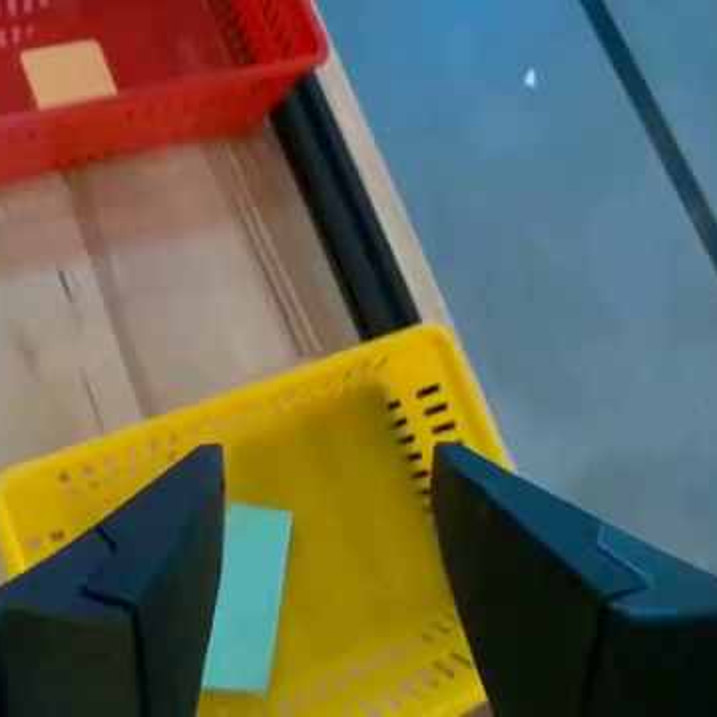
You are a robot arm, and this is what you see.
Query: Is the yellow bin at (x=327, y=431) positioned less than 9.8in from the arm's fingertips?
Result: yes
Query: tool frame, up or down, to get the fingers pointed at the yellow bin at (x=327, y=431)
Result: down
